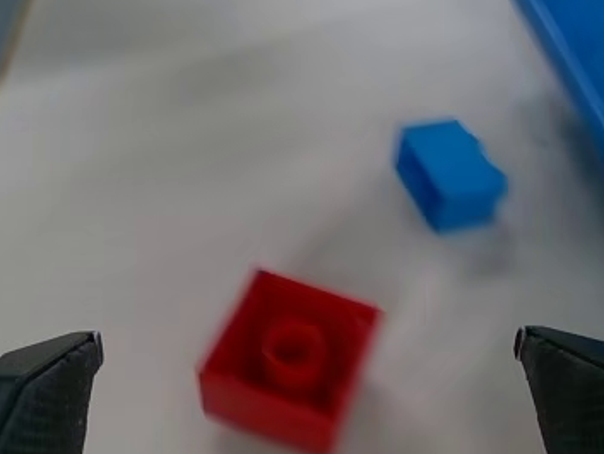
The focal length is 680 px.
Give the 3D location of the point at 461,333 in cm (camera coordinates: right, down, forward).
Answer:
(4.2, 2.8, 17.8)

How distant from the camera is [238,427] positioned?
155mm

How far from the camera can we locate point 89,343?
0.317 ft

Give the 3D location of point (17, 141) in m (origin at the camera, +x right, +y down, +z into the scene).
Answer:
(-0.098, -0.029, 0.234)

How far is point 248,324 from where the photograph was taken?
155mm

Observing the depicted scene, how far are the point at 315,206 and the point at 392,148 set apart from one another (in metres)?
0.037

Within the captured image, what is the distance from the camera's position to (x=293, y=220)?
20.8 cm

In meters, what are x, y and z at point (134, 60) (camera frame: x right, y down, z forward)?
(-0.065, -0.064, 0.267)

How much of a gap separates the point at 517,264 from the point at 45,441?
151 millimetres

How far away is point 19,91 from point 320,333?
0.163 meters

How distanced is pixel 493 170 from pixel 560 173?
0.099 ft

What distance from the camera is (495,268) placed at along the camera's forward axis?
7.65 inches

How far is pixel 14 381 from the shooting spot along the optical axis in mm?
74

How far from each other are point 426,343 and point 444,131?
2.82 inches

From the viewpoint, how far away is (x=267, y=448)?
154mm

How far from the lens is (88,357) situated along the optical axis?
3.75 inches

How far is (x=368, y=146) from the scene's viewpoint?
231 millimetres
